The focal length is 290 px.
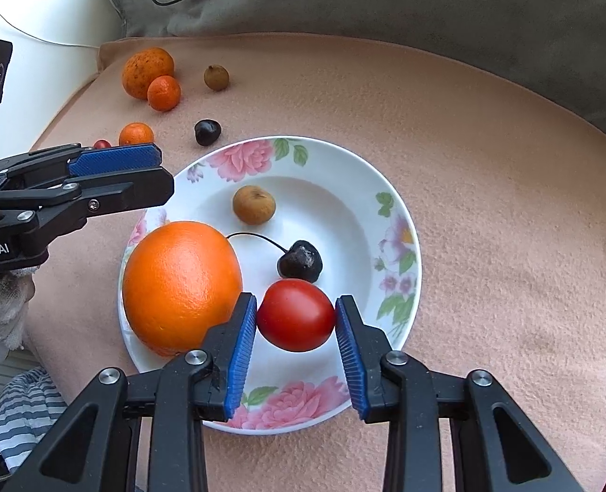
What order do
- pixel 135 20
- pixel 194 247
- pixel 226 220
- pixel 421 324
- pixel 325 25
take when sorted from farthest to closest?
pixel 135 20 → pixel 325 25 → pixel 226 220 → pixel 421 324 → pixel 194 247

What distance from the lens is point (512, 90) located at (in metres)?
0.200

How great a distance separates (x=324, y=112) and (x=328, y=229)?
0.116m

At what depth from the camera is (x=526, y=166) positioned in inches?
7.03

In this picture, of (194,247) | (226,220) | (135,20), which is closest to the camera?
(194,247)

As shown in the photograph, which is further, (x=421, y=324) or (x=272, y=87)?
(x=272, y=87)

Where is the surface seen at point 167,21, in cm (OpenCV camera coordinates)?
(-21.7, -35.9, 32.7)

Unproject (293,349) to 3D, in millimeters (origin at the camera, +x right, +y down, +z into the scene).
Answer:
(-4, 44, 117)

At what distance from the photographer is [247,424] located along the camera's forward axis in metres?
0.116

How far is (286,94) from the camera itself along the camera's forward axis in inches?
9.75

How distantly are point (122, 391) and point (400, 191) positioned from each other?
0.190 meters

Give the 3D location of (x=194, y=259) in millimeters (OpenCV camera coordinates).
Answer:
(-49, 6, 125)

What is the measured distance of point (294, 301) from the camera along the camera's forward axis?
0.376 feet

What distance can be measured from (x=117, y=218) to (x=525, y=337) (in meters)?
0.325

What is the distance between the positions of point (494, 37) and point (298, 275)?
271 mm

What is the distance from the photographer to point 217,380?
0.074 metres

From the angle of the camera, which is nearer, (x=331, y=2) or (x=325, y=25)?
(x=331, y=2)

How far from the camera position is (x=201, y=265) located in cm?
12.5

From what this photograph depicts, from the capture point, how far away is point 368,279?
0.500ft

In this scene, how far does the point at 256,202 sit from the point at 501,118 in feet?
0.734

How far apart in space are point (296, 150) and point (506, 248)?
156 mm

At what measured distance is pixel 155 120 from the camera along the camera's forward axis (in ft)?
0.894

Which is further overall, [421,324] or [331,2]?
[331,2]
